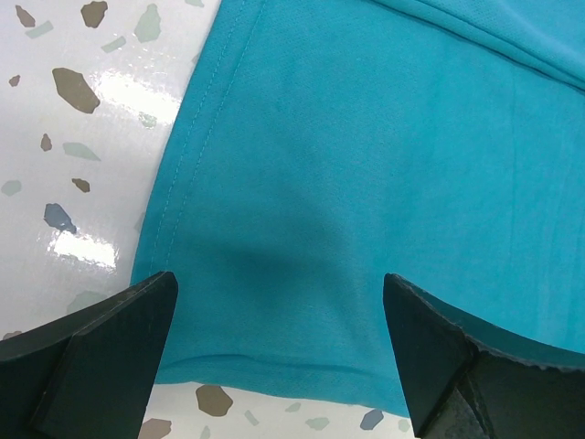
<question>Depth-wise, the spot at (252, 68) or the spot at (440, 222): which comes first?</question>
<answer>spot at (252, 68)</answer>
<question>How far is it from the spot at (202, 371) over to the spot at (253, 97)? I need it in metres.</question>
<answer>0.136</answer>
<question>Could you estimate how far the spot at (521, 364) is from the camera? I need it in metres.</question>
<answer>0.060</answer>
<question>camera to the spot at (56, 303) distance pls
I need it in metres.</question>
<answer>0.158</answer>
